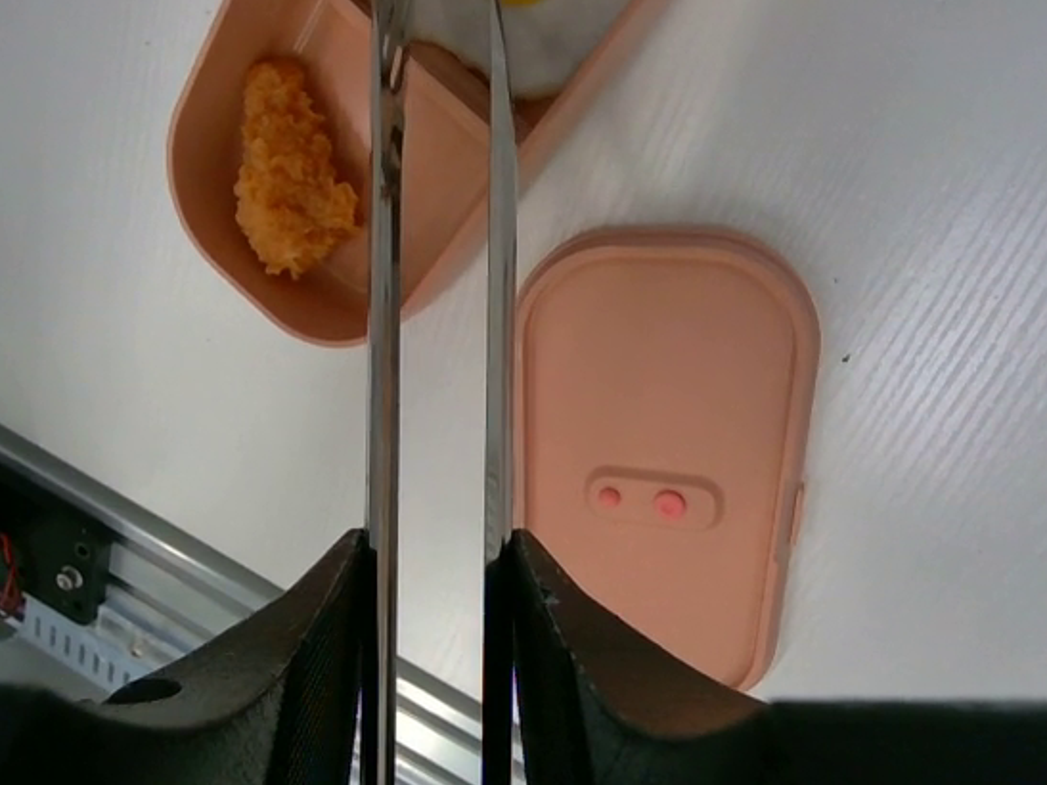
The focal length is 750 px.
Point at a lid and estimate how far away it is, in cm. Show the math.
Pixel: (670, 343)
Edge pixels: (520, 435), (803, 468)
Size in the image = √((803 − 520)² + (468 − 435)²) = 285 px
Physical size ≈ 9.8 cm
Depth = focal length × physical size / size in the image = 750 × 9.8 / 285 = 25.8 cm
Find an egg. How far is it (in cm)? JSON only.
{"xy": [559, 12], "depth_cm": 22.2}
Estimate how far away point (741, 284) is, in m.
0.233
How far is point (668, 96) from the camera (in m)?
0.227
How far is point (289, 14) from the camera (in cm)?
24.7
